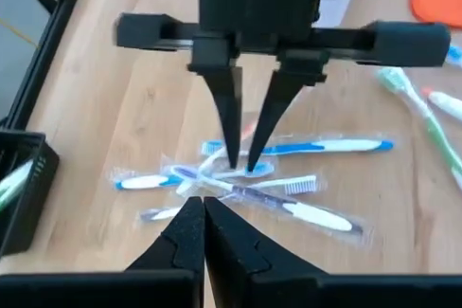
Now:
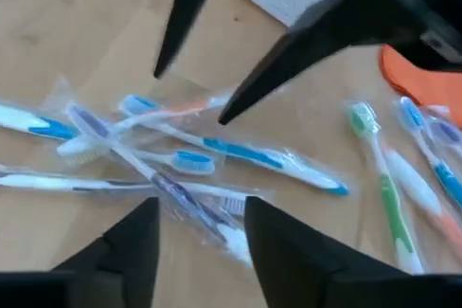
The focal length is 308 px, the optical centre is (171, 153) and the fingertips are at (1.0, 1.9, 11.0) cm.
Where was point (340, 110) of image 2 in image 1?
[371, 78]
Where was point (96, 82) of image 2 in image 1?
[183, 143]
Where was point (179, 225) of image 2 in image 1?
[258, 212]
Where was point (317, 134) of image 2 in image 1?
[354, 107]
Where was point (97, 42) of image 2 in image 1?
[175, 115]
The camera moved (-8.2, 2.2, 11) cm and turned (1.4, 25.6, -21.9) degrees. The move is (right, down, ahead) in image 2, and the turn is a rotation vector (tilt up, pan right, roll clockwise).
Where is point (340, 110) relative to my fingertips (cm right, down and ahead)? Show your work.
Same point in image 1: (371, 78)
Lens distortion: small
With the camera's turn undone = (371, 78) rotated by (-1.4, -25.6, 21.9) degrees = (223, 141)
Shift in x = 223 - 340 = -117 px
Pixels from centre = 223 - 171 = 52 px
Depth = (focal length × move right - pixels from centre × move ahead) / shift = (308 × (-8.2) - 52 × 11) / (-117) = (-2525.6 - 572) / (-117) = -3097.6 / (-117) = 26.5 cm
Right of the camera = (x - centre x) × depth / focal length = (340 - 171) × 26.5 / 308 = 14.5 cm
Down from the camera = (y - centre y) × depth / focal length = (110 - 153) × 26.5 / 308 = -3.7 cm
From the fingertips = (right, down, depth) - fingertips = (14.5, -3.7, 26.5) - (1.0, 1.9, 11.0) = (13.5, -5.6, 15.5) cm
Between the fingers? no
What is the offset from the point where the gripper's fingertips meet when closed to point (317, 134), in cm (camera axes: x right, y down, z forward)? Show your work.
Same point in image 1: (354, 107)
Lens distortion: small
With the camera's turn undone = (354, 107) rotated by (-1.4, -25.6, 21.9) degrees = (203, 158)
Shift in x = 203 - 317 = -114 px
Pixels from centre = 203 - 171 = 32 px
Depth = (focal length × move right - pixels from centre × move ahead) / shift = (308 × (-8.2) - 32 × 11) / (-114) = (-2525.6 - 352) / (-114) = -2877.6 / (-114) = 25.2 cm
Right of the camera = (x - centre x) × depth / focal length = (317 - 171) × 25.2 / 308 = 11.9 cm
Down from the camera = (y - centre y) × depth / focal length = (134 - 153) × 25.2 / 308 = -1.6 cm
From the fingertips = (right, down, depth) - fingertips = (11.9, -1.6, 25.2) - (1.0, 1.9, 11.0) = (10.9, -3.5, 14.2) cm
Between the fingers? no
